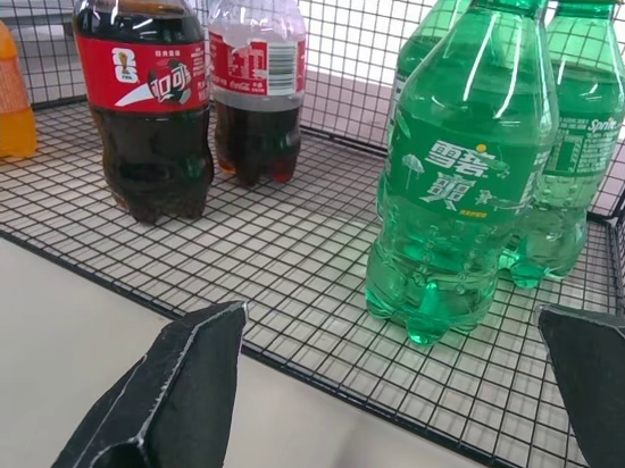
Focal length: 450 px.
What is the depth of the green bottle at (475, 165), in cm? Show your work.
True size ≈ 5.8 cm
Opposite edges: (391, 138), (533, 185)
Size in pixels = √((533 − 391)² + (185 − 138)²) = 150 px
Depth = focal length × true size / size in pixels = 450 × 5.8 / 150 = 17.4 cm
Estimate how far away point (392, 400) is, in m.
0.189
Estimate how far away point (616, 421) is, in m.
0.075
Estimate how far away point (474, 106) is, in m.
0.161
